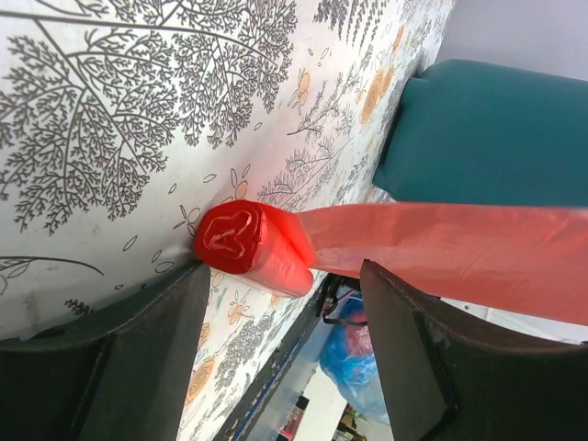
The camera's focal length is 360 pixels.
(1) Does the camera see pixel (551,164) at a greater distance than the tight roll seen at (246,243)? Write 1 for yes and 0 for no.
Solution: 1
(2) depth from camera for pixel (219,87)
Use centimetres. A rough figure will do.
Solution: 12 centimetres
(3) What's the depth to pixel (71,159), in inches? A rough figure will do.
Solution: 3 inches
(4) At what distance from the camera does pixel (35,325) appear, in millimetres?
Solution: 88 millimetres
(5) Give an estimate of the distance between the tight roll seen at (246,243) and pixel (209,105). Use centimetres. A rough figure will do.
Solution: 5 centimetres
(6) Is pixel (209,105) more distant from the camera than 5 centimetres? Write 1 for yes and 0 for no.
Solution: 1
